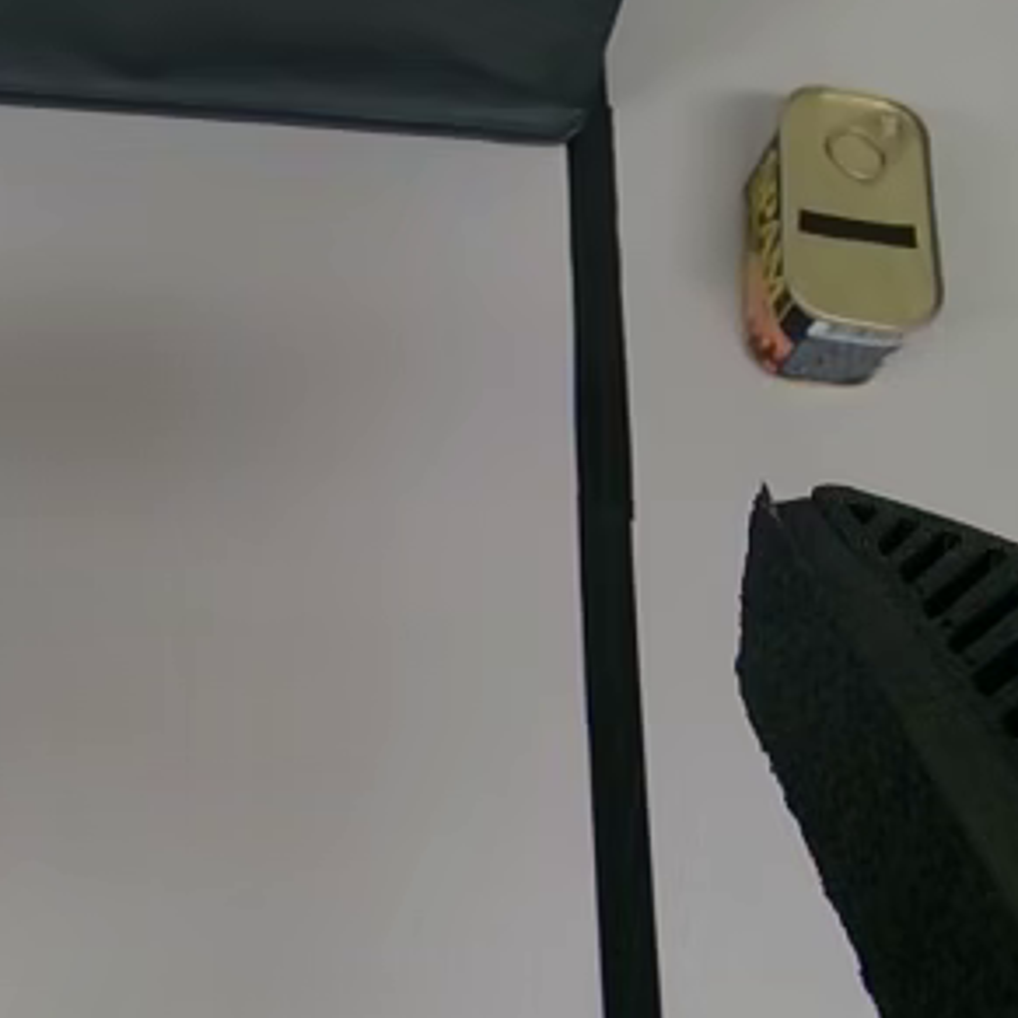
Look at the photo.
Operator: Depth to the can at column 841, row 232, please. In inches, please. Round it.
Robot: Around 19 inches
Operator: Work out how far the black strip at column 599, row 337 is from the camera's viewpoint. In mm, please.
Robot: Around 505 millimeters
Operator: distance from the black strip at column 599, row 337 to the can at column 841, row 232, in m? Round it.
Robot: Around 0.09 meters
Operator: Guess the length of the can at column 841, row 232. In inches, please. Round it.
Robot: Around 4 inches
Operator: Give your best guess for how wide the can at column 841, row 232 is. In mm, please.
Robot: Around 65 millimeters
